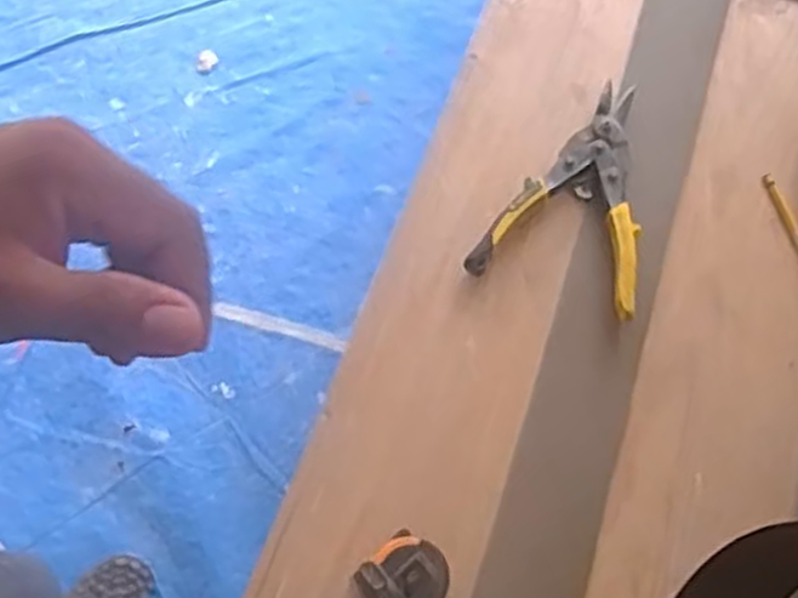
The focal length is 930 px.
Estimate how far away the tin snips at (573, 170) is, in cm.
82.5
